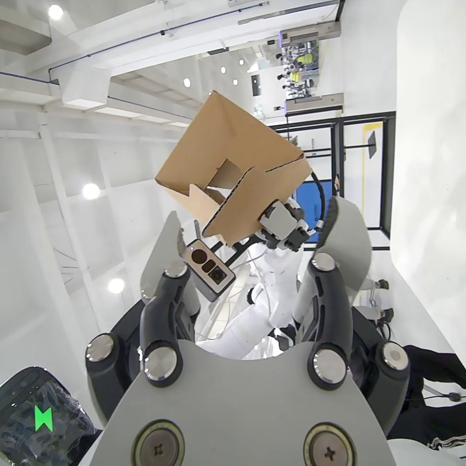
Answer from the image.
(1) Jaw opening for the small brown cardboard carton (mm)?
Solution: 81mm
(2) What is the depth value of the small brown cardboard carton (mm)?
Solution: 167mm
